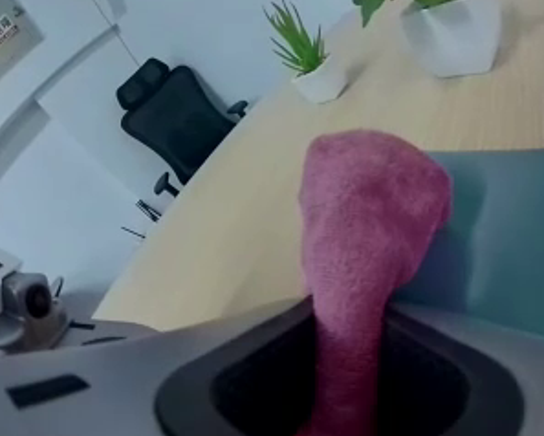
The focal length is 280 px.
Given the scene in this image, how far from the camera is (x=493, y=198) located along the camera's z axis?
0.328ft

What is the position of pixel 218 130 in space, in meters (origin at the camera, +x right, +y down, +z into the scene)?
(-0.339, -0.521, 1.663)

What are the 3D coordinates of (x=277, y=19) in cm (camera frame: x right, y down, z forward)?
(-0.4, -21.7, 25.8)

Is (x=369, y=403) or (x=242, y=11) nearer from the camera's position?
(x=369, y=403)

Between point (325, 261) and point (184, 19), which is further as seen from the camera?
point (184, 19)

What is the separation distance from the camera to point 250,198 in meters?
0.30

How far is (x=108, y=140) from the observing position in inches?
67.52

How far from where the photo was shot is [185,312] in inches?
10.18

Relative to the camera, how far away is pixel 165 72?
1574mm

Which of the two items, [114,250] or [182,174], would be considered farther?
[114,250]

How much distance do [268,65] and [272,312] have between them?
1315 mm

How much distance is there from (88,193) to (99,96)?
618 mm

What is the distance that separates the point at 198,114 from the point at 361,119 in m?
1.58

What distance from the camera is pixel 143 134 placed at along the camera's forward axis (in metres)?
1.61

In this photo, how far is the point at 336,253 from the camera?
97 mm

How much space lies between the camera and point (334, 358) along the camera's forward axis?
0.293 ft

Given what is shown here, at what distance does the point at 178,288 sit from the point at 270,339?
241 millimetres

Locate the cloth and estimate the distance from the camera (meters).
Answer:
(358, 250), 0.094 meters
